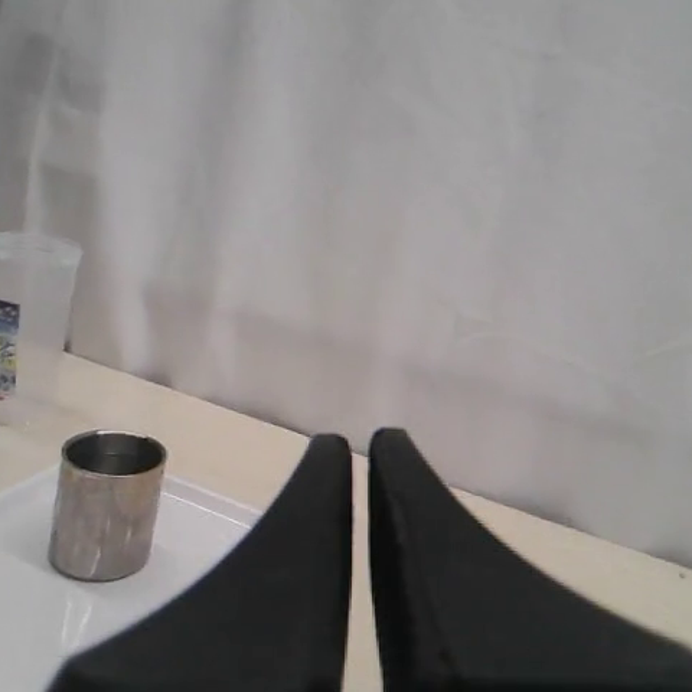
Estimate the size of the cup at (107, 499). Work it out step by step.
Real size ~ 10.3 cm
Edge pixels: (96, 580), (117, 432)
Size in the image = sqrt((117 - 96)**2 + (580 - 432)**2) = 149 px
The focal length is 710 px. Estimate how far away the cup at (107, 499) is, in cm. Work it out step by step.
Distance = focal length * real size / size in the image = 710 * 10.3 / 149 = 49.1 cm
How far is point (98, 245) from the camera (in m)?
0.85
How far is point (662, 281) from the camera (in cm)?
65.1
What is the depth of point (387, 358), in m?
0.76
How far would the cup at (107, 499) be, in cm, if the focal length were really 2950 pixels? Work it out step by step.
Distance = focal length * real size / size in the image = 2950 * 10.3 / 149 = 203.9 cm
